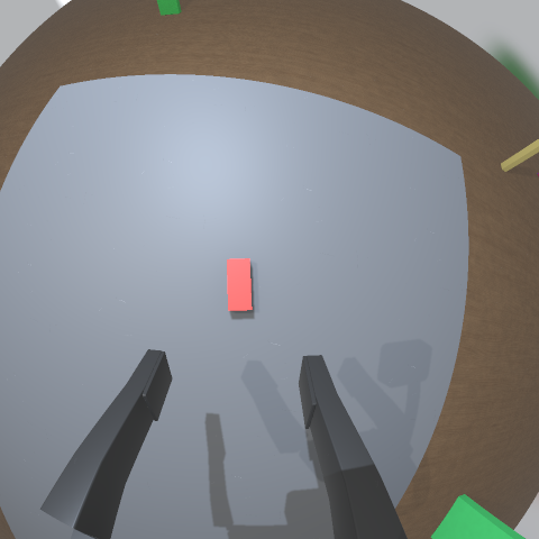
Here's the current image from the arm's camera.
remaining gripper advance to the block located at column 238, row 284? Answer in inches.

3.8 inches

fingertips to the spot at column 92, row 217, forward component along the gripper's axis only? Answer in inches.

5.5 inches

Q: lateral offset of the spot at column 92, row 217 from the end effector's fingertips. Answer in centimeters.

left by 17.5 centimeters

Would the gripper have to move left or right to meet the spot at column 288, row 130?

right

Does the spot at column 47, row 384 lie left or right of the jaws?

left

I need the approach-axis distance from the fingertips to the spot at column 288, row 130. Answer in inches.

7.9 inches

